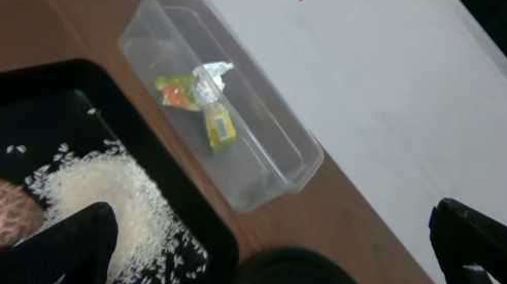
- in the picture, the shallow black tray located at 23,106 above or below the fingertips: Above.
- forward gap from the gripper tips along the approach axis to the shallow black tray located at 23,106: 0.21 meters.
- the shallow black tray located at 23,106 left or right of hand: Left.
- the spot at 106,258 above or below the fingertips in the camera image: Below.
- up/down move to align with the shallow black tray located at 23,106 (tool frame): Down: 0.07 meters.
